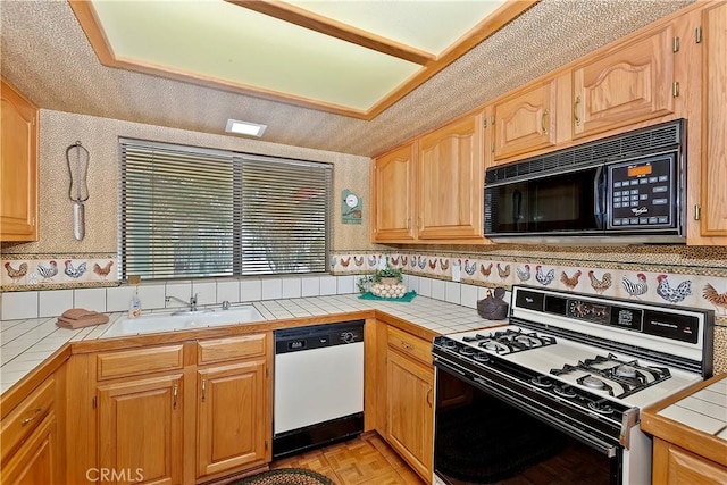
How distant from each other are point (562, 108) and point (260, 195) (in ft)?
6.61

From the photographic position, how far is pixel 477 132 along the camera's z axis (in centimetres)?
186

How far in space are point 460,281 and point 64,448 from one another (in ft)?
7.54

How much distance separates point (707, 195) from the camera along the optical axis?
1037 mm

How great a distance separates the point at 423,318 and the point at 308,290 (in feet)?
3.45

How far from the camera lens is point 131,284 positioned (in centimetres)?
214

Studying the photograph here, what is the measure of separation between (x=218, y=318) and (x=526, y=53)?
221cm

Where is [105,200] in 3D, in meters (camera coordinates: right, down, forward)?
(-1.60, -0.26, 2.12)

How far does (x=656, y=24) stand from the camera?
3.74 ft

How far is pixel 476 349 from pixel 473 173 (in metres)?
0.95

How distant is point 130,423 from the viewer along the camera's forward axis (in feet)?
5.48

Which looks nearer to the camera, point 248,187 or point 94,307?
point 94,307

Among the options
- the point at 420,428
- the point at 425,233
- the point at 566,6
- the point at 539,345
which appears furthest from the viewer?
the point at 425,233

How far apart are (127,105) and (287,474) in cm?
223

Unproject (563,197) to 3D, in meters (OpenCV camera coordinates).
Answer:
(0.83, -0.19, 1.42)

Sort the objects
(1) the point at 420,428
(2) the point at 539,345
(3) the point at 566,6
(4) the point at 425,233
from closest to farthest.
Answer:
1. (3) the point at 566,6
2. (2) the point at 539,345
3. (1) the point at 420,428
4. (4) the point at 425,233

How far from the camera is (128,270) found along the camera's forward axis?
2211 mm

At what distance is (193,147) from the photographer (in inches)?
92.7

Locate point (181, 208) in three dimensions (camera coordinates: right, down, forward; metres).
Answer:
(-1.25, -0.23, 2.34)

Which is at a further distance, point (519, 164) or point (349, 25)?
point (519, 164)

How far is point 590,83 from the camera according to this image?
1.33m

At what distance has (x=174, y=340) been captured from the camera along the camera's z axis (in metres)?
1.74

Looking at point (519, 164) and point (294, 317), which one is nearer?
point (519, 164)
